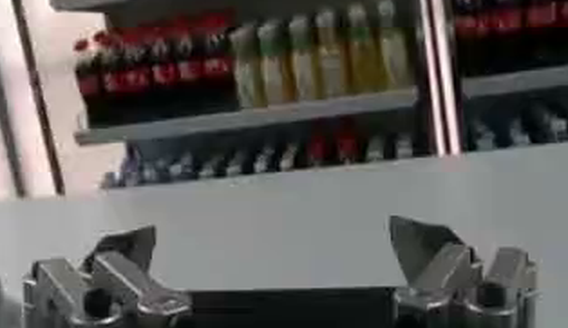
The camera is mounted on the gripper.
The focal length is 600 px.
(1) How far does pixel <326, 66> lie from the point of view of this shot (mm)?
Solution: 1438 mm
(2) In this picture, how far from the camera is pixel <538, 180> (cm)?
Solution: 57.3 cm
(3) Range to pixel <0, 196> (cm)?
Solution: 243.2 cm
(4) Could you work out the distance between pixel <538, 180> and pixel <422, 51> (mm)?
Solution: 748 mm
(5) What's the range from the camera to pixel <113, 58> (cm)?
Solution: 154.4 cm
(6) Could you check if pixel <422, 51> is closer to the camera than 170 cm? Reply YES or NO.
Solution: YES
